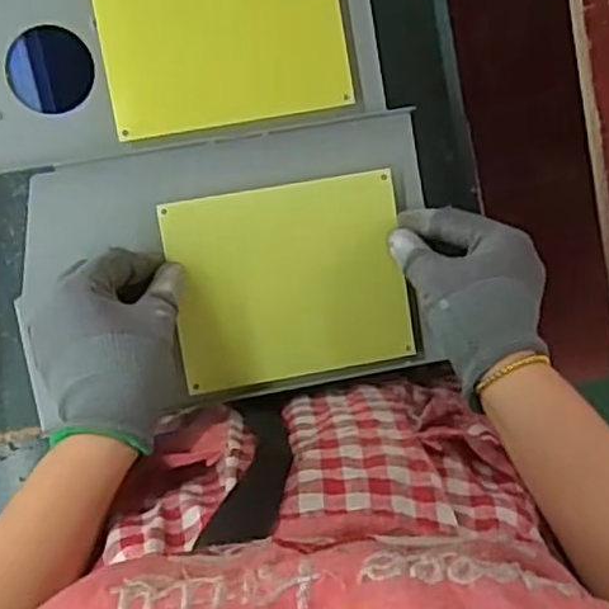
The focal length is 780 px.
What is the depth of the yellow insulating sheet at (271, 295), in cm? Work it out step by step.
Edge pixels: (177, 323), (406, 284)
Actual span ≈ 15.2 cm
Apparent span = √((406 - 177)² + (323 - 284)²) = 232 px
Distance from the camera = focal length × actual span / apparent span = 780 × 15.2 / 232 = 51.1 cm
